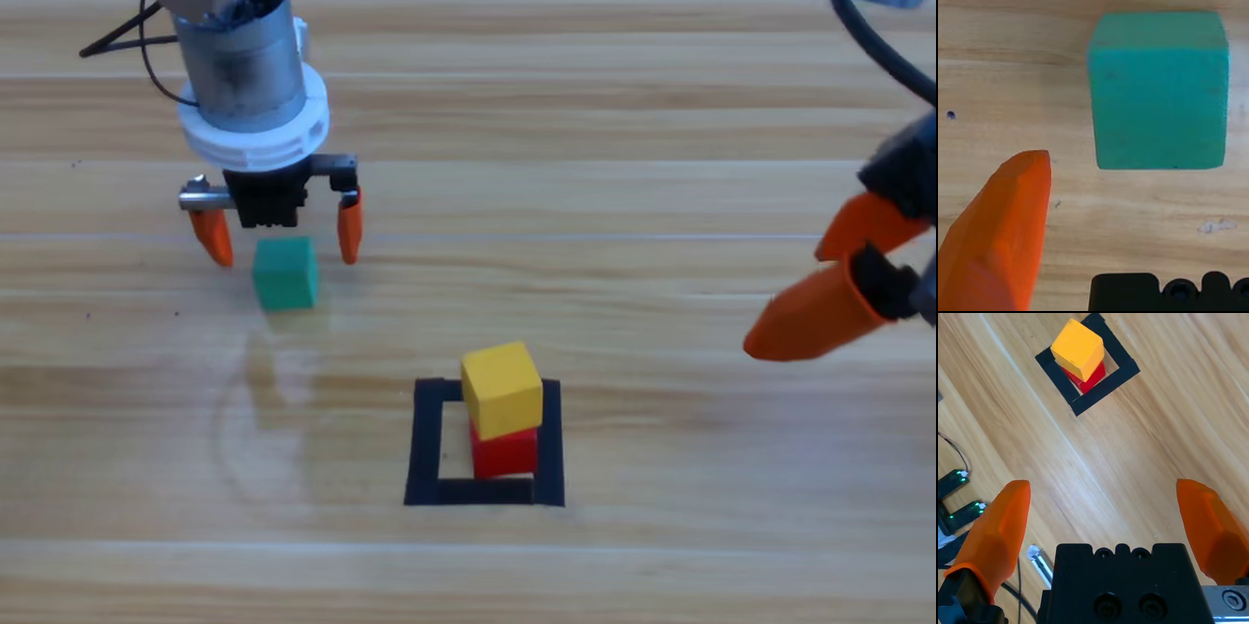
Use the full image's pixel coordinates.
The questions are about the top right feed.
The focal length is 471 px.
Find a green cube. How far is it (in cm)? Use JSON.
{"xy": [1160, 89], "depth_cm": 13.6}
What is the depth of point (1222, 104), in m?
0.14
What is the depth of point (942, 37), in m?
0.17
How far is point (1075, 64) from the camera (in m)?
0.18
